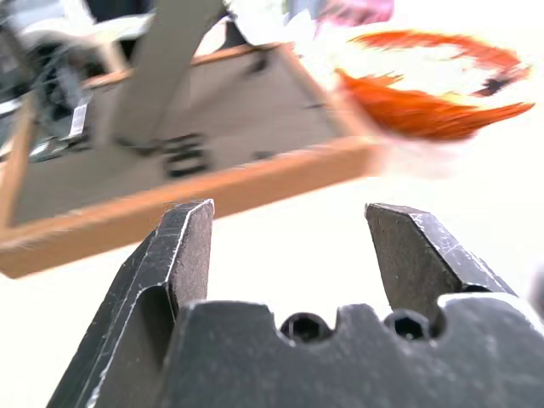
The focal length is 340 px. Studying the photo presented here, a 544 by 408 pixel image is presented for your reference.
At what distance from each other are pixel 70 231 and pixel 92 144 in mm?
88

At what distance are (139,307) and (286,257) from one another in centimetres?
17.0

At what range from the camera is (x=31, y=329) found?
19.5cm

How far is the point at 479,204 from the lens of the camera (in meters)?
0.259

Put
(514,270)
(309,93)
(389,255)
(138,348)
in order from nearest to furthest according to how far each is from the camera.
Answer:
(138,348)
(389,255)
(514,270)
(309,93)

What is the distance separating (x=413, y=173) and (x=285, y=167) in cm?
13.0

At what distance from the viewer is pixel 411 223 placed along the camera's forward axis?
3.04 inches

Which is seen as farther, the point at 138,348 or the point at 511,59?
the point at 511,59

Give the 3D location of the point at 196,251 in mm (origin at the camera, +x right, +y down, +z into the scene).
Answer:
(-18, 12, 84)

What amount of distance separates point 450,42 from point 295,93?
22.3 cm

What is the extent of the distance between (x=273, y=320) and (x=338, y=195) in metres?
0.230

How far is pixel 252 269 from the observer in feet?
0.718

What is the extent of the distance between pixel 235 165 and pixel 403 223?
16.5 cm

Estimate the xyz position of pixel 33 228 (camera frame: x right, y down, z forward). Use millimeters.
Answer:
(-149, 16, 211)

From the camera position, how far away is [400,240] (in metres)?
0.083

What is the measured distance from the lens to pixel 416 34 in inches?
15.24

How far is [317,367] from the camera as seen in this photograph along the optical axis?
0.049m

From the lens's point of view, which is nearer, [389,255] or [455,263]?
[455,263]

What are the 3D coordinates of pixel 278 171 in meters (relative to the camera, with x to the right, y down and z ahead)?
(0.007, -0.022, 0.230)

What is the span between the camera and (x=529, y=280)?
0.199 meters

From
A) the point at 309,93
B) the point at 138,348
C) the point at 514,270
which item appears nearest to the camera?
the point at 138,348

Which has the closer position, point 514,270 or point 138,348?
point 138,348

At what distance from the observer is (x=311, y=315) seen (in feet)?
0.199
